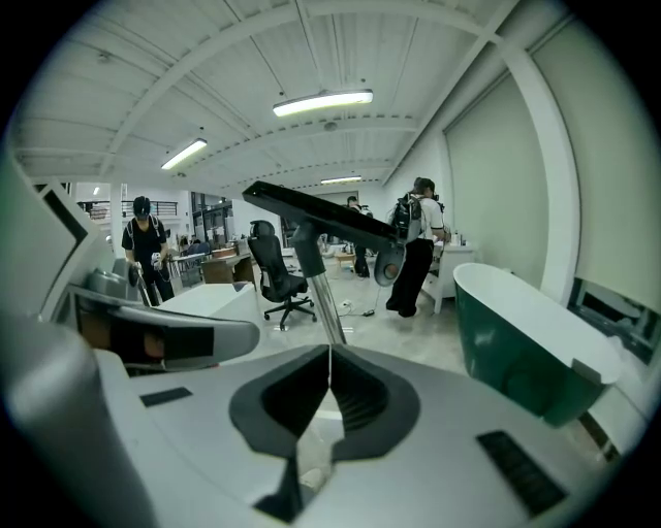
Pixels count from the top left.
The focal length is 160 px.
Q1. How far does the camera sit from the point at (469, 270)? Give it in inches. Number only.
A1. 39.8

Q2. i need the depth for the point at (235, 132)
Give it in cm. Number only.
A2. 192.8

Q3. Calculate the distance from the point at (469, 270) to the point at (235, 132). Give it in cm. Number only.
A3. 369.6

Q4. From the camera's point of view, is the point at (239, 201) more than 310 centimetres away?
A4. Yep.

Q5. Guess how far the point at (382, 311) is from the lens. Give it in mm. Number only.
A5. 1775

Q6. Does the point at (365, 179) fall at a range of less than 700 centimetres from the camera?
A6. Yep.

